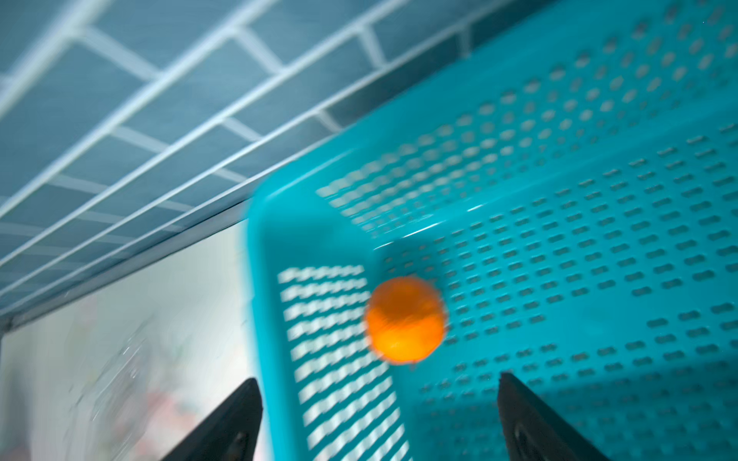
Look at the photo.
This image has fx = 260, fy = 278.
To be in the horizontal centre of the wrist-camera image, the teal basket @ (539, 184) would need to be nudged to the left.
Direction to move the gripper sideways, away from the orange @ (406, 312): left.
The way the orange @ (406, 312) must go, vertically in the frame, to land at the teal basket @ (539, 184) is up.
